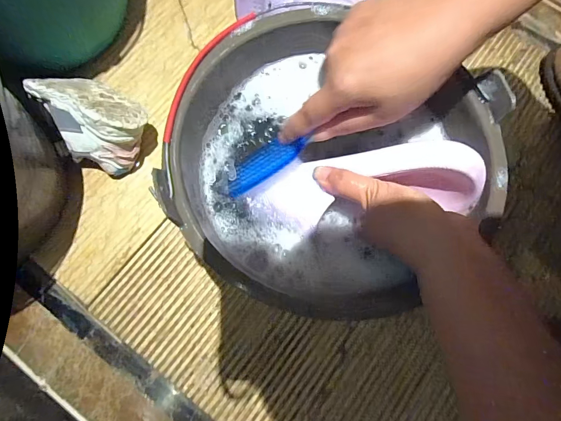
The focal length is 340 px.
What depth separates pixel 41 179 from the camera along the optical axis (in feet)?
1.375

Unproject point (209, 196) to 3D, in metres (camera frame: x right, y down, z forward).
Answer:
(-0.067, -0.013, 0.329)

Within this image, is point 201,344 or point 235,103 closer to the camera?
point 235,103

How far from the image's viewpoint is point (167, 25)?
50.9 cm

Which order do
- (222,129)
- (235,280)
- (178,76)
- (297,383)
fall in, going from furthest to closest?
(178,76) → (297,383) → (222,129) → (235,280)

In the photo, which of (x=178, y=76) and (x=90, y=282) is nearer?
(x=90, y=282)

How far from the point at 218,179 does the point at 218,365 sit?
0.731 feet

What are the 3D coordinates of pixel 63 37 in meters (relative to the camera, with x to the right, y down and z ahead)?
(-0.280, -0.224, 0.445)

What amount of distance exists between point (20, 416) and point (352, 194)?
1.235 feet

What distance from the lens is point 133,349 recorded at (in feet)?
1.314

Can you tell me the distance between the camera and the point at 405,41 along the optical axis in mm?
222

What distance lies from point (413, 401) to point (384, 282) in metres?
0.198

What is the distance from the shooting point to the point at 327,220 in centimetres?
32.2

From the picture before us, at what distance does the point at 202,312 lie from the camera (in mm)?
414

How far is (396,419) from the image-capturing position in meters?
0.390

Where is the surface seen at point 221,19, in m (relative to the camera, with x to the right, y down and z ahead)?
(-0.088, -0.286, 0.515)

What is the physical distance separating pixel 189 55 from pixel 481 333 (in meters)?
0.526

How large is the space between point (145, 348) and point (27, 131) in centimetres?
27.4

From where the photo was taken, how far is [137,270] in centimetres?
42.5

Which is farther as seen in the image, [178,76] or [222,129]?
[178,76]

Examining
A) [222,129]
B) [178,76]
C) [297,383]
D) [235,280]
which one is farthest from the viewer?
[178,76]

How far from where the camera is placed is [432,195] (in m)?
0.308

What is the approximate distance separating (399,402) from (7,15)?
2.080 ft
